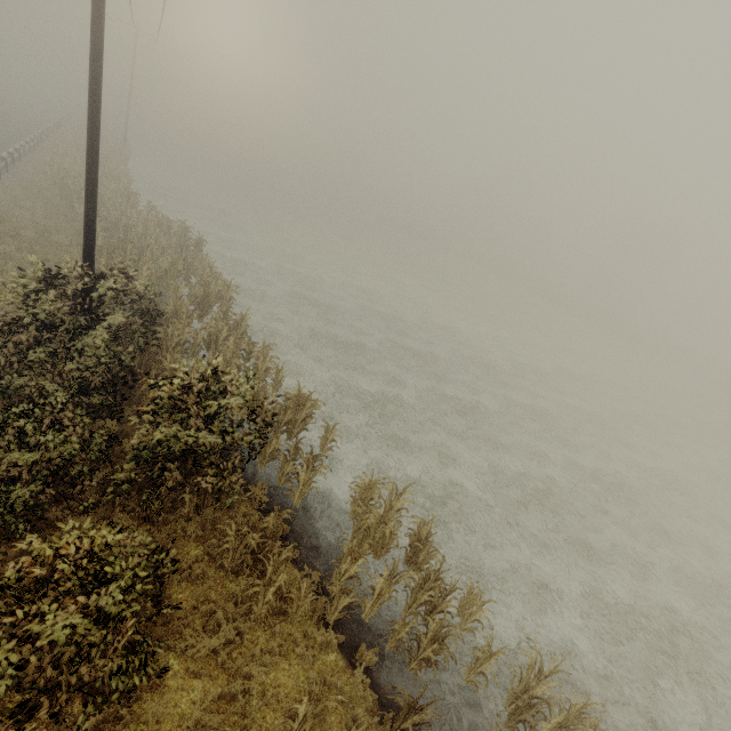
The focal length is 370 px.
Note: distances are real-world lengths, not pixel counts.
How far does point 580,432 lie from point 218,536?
19471mm

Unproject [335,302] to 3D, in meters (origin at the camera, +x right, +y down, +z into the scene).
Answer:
(-2.06, -4.31, 24.86)

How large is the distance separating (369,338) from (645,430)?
1935 cm

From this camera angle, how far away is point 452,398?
18516mm

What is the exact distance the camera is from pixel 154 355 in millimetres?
12703

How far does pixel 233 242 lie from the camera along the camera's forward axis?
1138 inches

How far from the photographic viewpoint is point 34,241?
1720 cm

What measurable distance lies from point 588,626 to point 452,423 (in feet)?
27.0

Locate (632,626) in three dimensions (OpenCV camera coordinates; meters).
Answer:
(7.52, 7.36, 10.31)

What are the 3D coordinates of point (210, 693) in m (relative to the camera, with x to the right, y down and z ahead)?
(-2.57, 5.45, 6.07)

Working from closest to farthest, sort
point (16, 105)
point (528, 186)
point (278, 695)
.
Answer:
point (278, 695) < point (16, 105) < point (528, 186)

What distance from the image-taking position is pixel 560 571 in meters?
11.1

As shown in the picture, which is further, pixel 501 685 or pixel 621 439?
pixel 621 439

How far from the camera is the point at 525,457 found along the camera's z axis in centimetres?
1608

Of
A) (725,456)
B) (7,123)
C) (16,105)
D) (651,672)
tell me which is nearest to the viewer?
(651,672)

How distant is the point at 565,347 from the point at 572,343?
3.85 meters

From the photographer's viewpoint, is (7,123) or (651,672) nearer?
(651,672)

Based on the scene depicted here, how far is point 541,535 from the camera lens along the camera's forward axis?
1223 cm

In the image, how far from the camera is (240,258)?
26.1m
